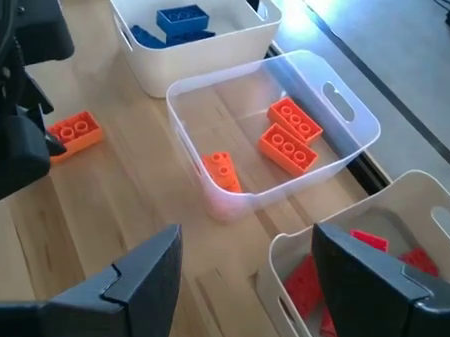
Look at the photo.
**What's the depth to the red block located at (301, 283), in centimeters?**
30.4 centimeters

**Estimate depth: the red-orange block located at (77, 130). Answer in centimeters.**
35.2 centimeters

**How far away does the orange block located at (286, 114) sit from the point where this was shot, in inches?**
15.9 inches

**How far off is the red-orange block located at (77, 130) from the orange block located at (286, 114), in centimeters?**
24.5 centimeters

